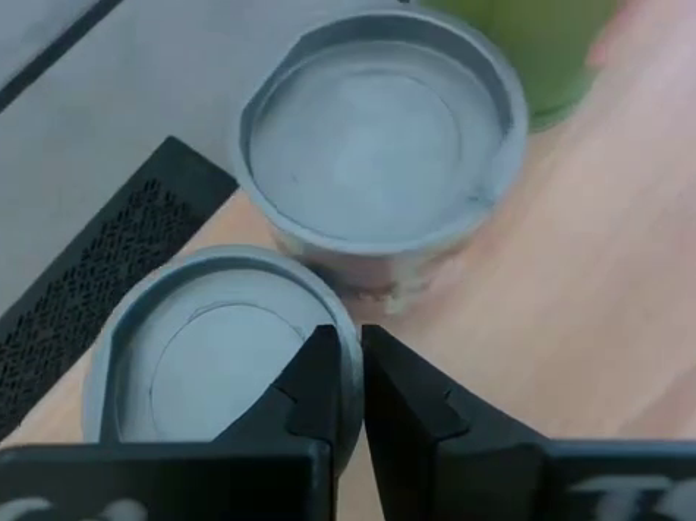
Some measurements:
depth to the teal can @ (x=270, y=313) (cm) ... 10.6
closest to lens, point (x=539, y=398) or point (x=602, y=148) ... point (x=539, y=398)
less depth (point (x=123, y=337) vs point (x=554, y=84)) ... point (x=123, y=337)
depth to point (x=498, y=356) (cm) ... 13.7
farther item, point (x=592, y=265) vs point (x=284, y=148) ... point (x=592, y=265)
